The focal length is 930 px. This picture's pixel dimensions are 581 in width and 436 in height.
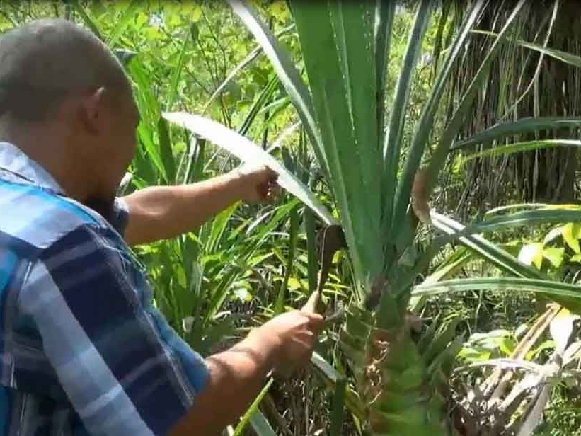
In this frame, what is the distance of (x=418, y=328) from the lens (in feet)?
3.92

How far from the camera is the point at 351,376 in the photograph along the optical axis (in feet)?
5.49

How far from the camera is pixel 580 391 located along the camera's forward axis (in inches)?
58.4

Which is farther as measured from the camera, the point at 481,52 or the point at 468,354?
the point at 481,52

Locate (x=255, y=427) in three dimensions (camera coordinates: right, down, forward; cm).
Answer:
(-5, 33, 145)

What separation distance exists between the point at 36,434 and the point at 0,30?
1.76 m

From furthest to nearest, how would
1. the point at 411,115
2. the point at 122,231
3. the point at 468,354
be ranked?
the point at 411,115 > the point at 468,354 > the point at 122,231

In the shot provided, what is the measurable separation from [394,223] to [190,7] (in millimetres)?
1783

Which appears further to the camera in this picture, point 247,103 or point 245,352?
point 247,103

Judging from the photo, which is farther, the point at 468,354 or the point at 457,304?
the point at 457,304

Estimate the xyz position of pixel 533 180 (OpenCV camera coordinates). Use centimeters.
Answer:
(74, -11, 280)

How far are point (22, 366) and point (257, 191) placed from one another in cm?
68

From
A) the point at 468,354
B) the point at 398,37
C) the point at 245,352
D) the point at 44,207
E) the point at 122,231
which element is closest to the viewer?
the point at 44,207

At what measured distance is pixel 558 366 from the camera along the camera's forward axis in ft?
4.81

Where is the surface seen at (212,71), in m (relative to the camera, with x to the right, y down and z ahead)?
(-0.26, -0.48, 3.04)

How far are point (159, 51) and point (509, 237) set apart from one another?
1.20 meters

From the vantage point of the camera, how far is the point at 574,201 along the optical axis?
2.70 m

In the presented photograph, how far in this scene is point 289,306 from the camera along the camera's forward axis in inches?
75.4

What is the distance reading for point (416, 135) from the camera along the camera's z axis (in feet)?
3.96

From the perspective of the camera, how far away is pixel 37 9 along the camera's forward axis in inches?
100

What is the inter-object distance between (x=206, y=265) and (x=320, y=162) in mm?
459

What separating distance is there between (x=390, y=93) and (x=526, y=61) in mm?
353

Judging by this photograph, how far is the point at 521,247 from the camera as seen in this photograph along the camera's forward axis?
1693mm
